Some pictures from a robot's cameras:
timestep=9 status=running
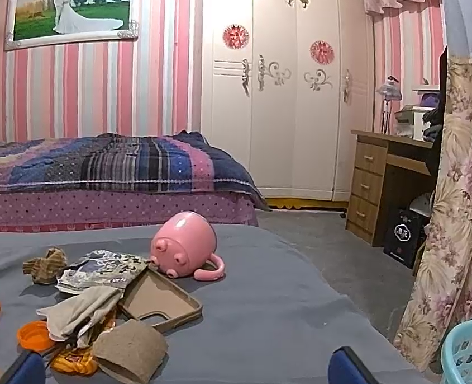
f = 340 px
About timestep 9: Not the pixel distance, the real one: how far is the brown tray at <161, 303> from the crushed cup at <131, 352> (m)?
0.12
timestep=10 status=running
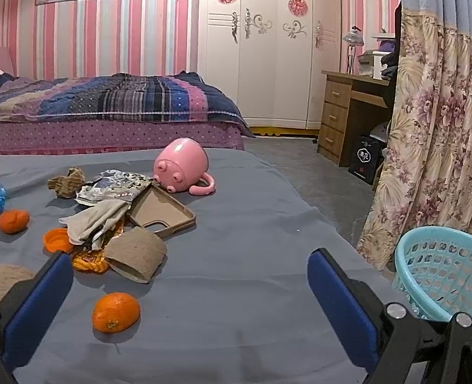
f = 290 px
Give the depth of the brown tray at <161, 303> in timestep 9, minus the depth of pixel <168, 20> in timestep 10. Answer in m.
-2.33
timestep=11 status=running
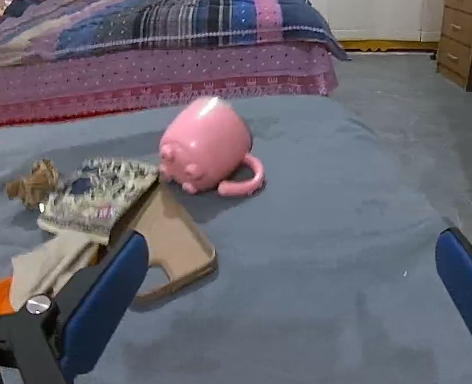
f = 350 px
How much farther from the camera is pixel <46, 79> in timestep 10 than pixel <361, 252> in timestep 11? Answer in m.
2.32
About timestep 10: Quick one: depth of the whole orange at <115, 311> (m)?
0.20
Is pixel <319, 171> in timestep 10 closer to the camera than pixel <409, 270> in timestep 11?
no
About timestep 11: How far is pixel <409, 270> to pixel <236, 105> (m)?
0.31
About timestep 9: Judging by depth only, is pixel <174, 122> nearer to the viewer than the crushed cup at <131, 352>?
no
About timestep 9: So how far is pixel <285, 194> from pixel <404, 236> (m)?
1.21
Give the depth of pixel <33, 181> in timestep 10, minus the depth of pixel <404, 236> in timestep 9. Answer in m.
-1.57
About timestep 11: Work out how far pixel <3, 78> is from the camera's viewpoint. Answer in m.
1.14
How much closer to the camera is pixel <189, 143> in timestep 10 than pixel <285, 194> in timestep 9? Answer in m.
2.51
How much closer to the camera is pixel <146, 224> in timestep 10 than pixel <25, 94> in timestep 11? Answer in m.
0.82
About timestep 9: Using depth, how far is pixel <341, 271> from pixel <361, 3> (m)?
2.53
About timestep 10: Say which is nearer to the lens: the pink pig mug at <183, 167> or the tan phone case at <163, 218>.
tan phone case
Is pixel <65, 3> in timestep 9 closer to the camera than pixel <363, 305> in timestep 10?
no
